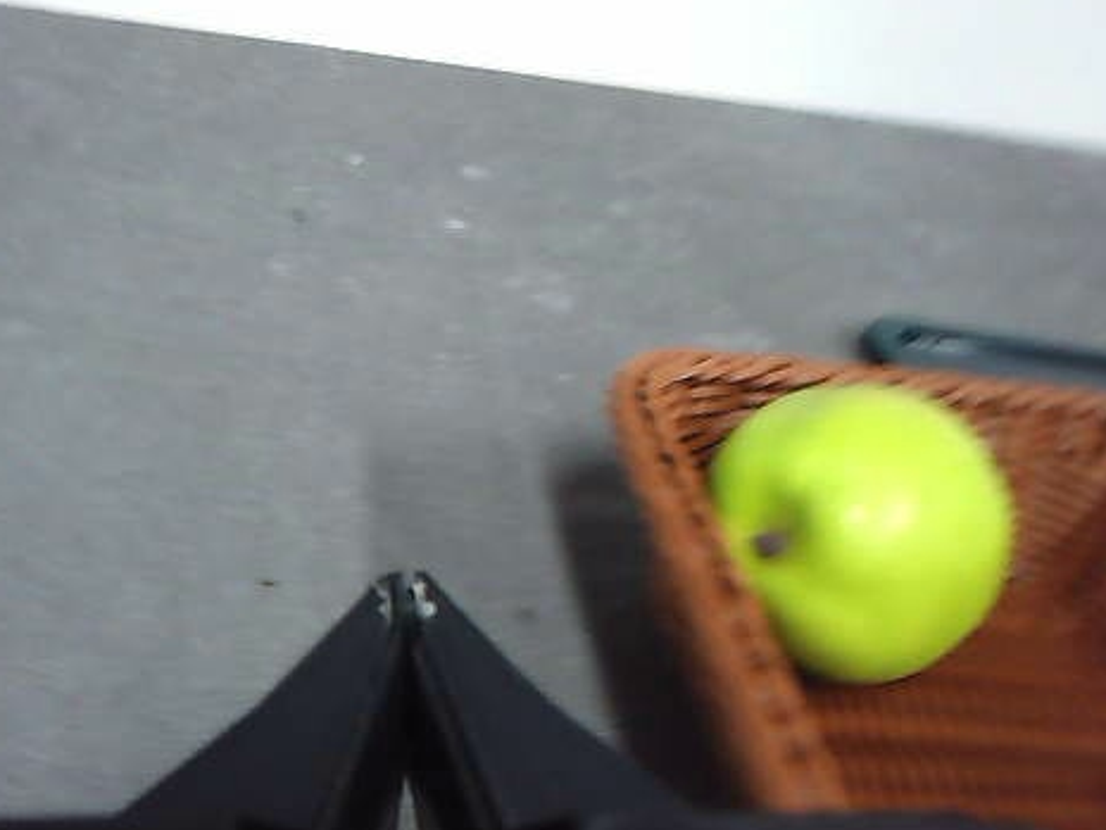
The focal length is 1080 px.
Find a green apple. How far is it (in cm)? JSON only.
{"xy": [864, 531], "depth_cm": 24.4}
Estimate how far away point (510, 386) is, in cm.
40.8
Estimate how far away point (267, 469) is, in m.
0.343
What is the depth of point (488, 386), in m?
0.406
